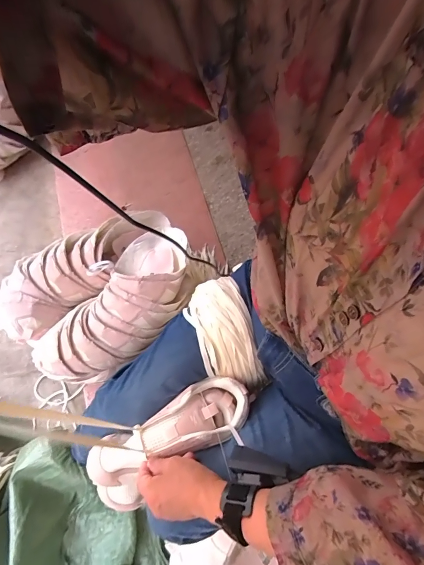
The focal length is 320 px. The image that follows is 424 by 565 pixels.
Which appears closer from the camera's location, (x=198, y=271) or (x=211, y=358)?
(x=211, y=358)

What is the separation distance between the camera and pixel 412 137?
18.2 centimetres

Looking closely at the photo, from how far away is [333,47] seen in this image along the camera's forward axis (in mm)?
180

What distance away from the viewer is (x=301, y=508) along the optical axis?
0.941 ft

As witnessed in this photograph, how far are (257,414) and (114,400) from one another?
0.710ft

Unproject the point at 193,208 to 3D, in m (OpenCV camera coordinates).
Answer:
(-0.067, -0.267, 1.151)

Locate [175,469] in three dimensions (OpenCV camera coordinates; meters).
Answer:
(-0.043, 0.221, 0.375)

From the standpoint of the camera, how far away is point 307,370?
373mm

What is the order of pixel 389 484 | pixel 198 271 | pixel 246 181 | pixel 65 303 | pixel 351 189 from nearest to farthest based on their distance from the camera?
pixel 351 189 < pixel 246 181 < pixel 389 484 < pixel 65 303 < pixel 198 271

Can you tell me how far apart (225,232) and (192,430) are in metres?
0.745

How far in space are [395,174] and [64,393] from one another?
964 millimetres

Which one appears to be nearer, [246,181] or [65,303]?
[246,181]

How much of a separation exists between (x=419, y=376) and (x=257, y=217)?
160mm

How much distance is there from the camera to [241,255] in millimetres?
1062

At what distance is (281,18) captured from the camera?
173 millimetres

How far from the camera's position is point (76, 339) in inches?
27.35

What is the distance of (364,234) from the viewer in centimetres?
21.9

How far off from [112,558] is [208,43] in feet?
3.138

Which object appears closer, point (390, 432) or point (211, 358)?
point (390, 432)

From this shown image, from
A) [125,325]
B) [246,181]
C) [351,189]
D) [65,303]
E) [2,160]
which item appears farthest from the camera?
[2,160]

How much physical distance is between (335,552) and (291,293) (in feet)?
0.679

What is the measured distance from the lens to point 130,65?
17.7cm

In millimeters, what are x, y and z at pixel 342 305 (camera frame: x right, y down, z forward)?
(102, 18, 250)
